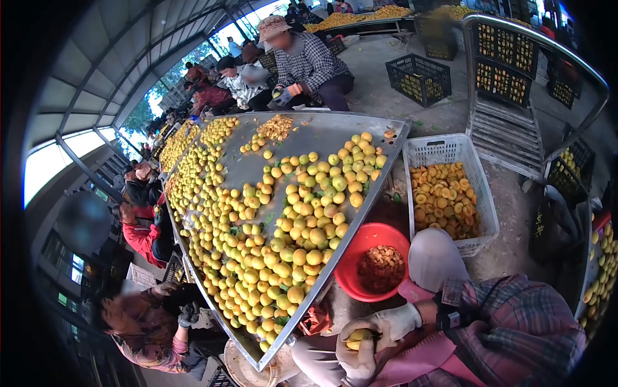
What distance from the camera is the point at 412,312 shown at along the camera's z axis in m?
0.28

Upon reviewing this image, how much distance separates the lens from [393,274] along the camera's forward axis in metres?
0.78

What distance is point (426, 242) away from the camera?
1.492 ft

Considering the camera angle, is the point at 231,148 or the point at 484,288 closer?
the point at 484,288

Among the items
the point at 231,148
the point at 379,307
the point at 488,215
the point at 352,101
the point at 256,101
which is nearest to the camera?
the point at 488,215

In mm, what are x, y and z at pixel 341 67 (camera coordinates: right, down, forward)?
(115, -904, 1194)

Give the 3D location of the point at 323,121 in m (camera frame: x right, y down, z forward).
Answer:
(-0.011, -0.387, 0.987)

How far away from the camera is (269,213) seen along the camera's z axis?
810 millimetres

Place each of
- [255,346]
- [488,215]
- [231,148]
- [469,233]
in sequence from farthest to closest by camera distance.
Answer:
[231,148], [469,233], [488,215], [255,346]

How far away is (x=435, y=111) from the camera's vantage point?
1.22m

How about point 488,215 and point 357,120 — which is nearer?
point 488,215

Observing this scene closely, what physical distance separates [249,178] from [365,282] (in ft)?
2.55

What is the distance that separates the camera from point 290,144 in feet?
3.29

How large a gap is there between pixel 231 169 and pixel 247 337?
95.3 cm

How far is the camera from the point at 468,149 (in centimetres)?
74.7

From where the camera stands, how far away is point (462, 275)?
38.7 cm

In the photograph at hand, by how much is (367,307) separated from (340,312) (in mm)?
144

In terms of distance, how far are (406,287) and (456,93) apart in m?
1.55

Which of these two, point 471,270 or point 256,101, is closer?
point 471,270

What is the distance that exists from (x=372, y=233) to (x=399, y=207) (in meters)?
0.31

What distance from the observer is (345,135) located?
881 millimetres

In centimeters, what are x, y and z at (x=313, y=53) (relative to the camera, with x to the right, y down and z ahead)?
(-7.2, -86.2, 97.9)

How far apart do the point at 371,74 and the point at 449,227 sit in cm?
182.9
